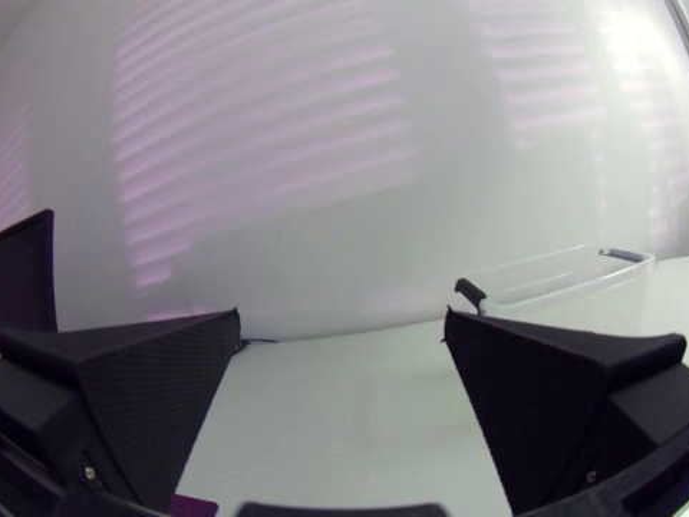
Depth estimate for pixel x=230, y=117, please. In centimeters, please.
78.8 cm
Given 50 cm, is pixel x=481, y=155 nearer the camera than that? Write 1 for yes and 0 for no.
0
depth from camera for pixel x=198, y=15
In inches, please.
29.2 in
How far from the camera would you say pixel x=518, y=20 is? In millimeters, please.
655 mm
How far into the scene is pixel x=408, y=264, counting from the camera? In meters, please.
0.798 m
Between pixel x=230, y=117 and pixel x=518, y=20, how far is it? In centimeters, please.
88.8 cm
